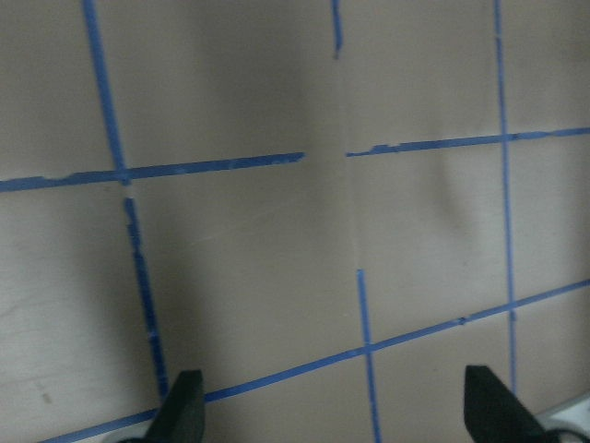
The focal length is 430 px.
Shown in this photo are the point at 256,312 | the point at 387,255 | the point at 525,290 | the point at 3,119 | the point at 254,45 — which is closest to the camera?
the point at 3,119

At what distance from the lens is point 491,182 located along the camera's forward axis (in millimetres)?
628

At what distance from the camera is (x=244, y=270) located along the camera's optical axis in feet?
1.515

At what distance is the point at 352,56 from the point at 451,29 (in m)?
0.163

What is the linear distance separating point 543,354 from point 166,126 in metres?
0.695

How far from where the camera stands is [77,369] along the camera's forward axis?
397 mm

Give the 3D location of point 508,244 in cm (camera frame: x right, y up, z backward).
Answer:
(32.1, -3.2, -65.1)

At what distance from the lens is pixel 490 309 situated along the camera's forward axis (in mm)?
651

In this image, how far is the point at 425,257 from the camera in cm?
58.0

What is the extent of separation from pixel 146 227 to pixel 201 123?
0.379ft

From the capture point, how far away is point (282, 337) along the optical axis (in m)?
0.491

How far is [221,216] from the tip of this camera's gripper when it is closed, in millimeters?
305

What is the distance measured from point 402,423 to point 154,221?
43.3 centimetres

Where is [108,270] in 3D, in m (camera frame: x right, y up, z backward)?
(-0.177, -0.045, -0.400)

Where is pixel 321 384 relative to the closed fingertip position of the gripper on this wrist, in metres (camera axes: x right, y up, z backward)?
(0.016, -0.139, -0.362)

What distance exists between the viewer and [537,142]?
2.115 feet

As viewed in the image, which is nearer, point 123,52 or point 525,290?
point 123,52

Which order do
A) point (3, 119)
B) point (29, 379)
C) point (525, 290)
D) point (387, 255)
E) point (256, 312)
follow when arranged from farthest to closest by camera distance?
point (525, 290), point (387, 255), point (256, 312), point (29, 379), point (3, 119)

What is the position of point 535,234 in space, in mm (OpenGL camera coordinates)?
(372, -18, -668)

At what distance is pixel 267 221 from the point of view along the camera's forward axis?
0.468 m

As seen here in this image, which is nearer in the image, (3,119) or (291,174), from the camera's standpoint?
(3,119)

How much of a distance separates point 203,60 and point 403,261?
1.128ft

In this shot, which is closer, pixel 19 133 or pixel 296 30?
pixel 19 133

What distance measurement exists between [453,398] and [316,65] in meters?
0.505

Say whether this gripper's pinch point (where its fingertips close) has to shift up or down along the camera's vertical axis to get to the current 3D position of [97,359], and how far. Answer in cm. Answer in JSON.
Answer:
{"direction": "down", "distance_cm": 7.1}

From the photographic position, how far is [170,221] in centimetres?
42.1

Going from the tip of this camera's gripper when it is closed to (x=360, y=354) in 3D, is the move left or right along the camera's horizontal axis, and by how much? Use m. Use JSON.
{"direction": "right", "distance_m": 0.068}
